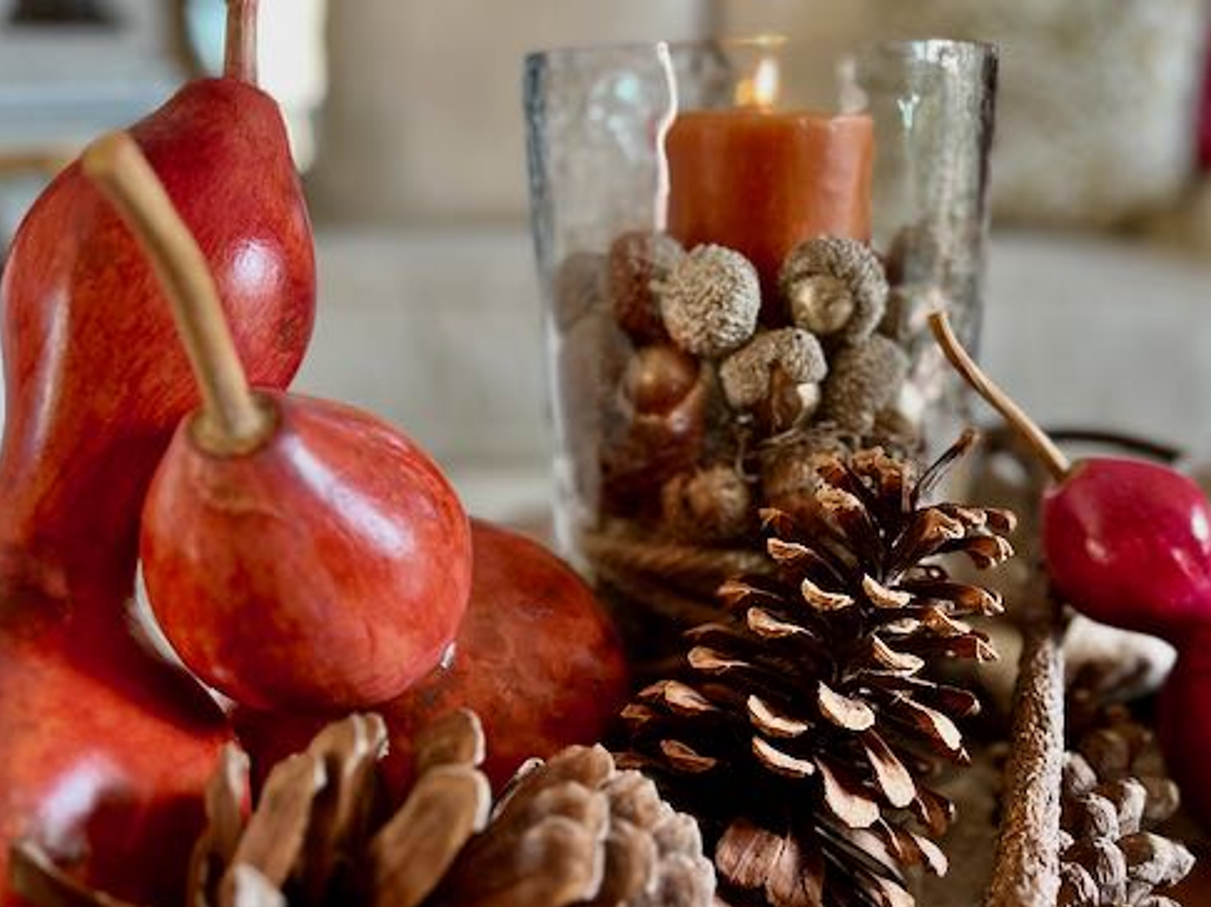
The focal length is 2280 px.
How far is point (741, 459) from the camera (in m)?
0.693
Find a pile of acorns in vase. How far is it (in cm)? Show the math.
Position in the image: (718, 402)
Endpoints: (584, 551), (898, 237)
Span in pixels = √((898 - 584)² + (551 - 237)²) = 444 px
Actual span ≈ 13.5 cm
Depth = focal length × actual span / span in pixels = 2280 × 13.5 / 444 = 69.3 cm
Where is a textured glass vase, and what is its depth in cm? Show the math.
Position in the image: (763, 188)
Endpoints: (604, 591), (853, 48)
Span in pixels = √((853 - 604)² + (591 - 48)²) = 597 px
Actual span ≈ 18.9 cm
Depth = focal length × actual span / span in pixels = 2280 × 18.9 / 597 = 72.2 cm
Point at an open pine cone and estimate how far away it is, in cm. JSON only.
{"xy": [828, 713], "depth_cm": 59.8}
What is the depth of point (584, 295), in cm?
73.4
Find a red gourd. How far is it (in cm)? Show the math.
Position in the image: (282, 514)
Endpoints: (98, 140), (377, 703)
Span in pixels = √((377 - 98)² + (703 - 140)²) = 628 px
Actual span ≈ 15.0 cm
Depth = focal length × actual span / span in pixels = 2280 × 15.0 / 628 = 54.5 cm
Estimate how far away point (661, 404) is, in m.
0.695
